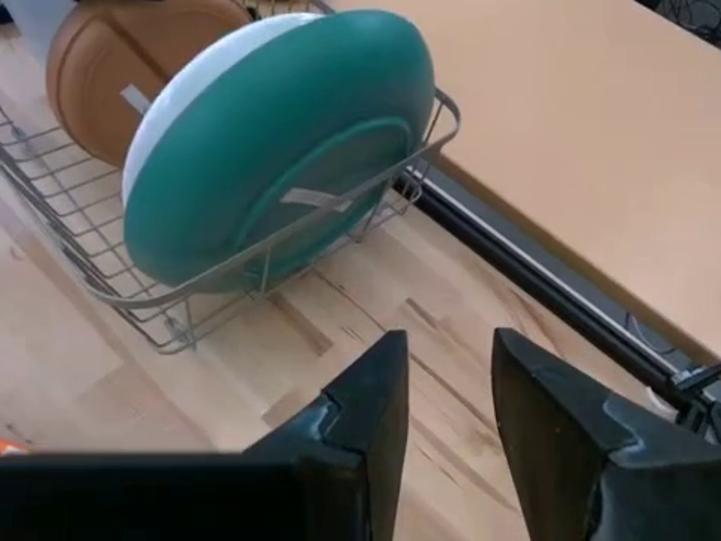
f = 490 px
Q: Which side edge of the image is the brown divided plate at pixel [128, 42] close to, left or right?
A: Left.
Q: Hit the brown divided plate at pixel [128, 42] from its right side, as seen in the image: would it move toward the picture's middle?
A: No.
